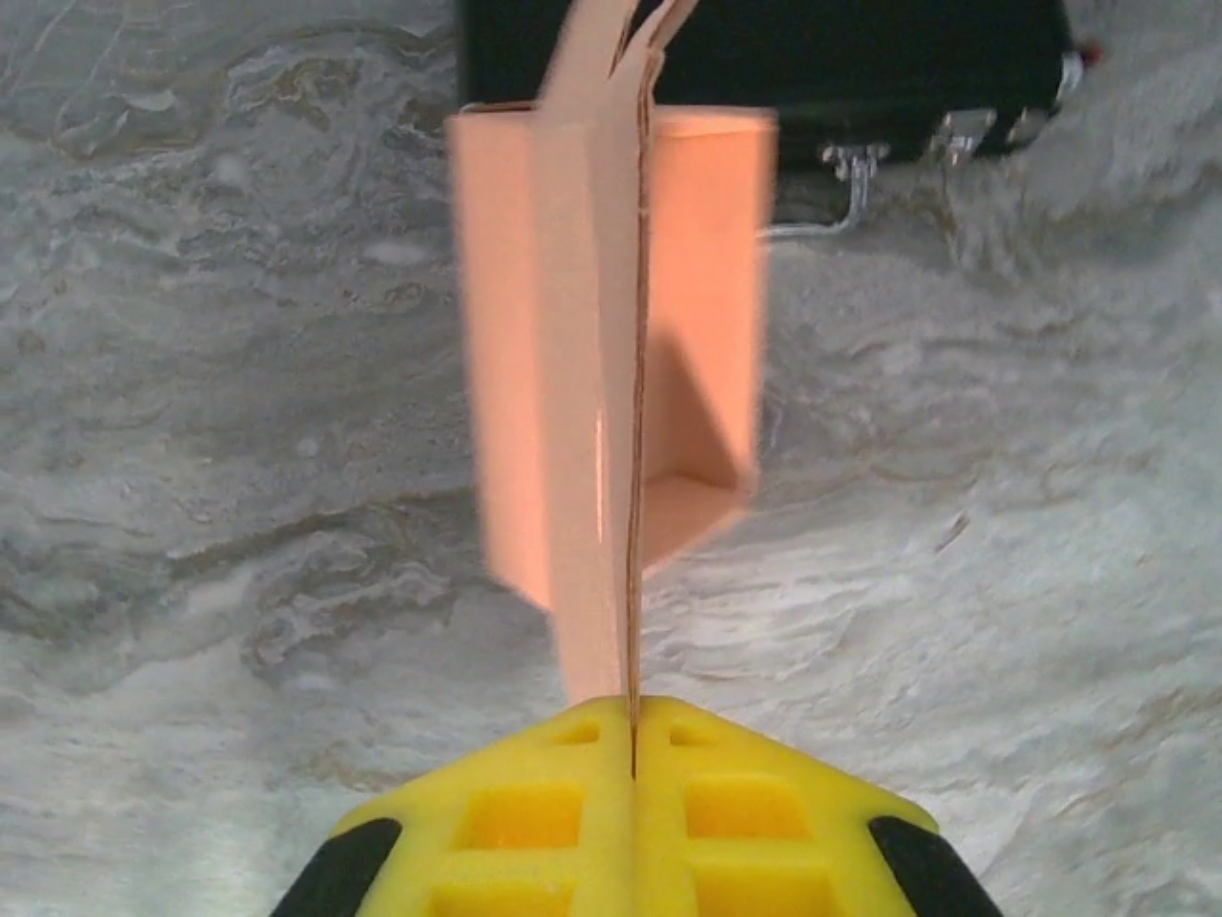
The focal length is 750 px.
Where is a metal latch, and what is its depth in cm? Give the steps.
Pixel: (965, 128)
Endpoints: (942, 158), (976, 110)
Size in pixels = sqrt((976 - 942)**2 + (158 - 110)**2) = 59 px
Real size ~ 2.7 cm
Distance from the camera = focal length * real size / size in pixels = 750 * 2.7 / 59 = 34.3 cm
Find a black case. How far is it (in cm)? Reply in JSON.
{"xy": [957, 81], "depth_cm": 35.0}
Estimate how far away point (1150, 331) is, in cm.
38.6
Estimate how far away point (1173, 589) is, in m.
0.356
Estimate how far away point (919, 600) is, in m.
0.358
